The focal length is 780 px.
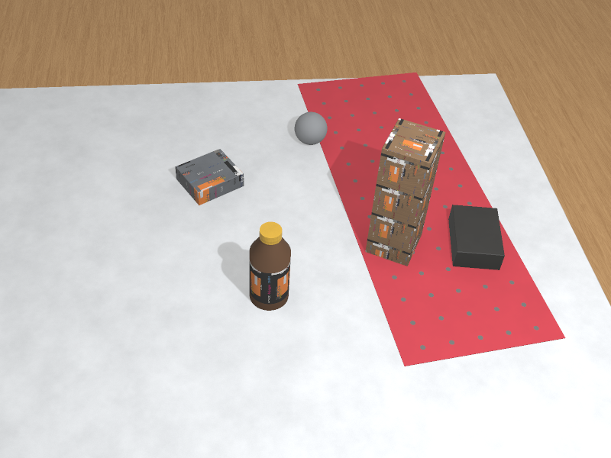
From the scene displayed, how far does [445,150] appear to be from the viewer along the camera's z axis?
1.36 metres

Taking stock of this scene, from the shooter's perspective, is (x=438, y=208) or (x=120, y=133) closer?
(x=438, y=208)

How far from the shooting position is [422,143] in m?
1.05

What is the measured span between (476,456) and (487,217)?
15.43 inches

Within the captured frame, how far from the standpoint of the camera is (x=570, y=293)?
1.15 metres

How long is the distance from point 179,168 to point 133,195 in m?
0.09

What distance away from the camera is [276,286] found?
1067mm

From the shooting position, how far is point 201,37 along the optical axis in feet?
8.98

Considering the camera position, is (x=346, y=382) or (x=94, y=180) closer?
(x=346, y=382)

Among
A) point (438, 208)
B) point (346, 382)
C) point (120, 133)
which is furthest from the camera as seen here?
point (120, 133)

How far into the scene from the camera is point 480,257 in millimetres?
1159

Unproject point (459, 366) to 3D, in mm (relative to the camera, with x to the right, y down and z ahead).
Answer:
(209, 186, 1054)

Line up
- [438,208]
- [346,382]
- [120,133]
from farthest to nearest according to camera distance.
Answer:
[120,133], [438,208], [346,382]

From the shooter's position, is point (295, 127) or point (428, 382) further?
point (295, 127)

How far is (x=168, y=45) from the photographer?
8.832 feet

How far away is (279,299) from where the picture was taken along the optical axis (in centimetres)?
109.1

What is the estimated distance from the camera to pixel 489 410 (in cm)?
100.9

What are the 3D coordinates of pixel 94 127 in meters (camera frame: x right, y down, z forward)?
(-0.370, -0.179, 1.361)

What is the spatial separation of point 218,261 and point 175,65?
1.60 m

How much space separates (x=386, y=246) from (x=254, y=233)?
0.21 m

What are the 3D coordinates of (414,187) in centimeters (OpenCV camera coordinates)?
(14.9, -5.7, 106.1)

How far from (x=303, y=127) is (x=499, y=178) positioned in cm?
34.4

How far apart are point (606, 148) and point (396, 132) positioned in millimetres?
1594
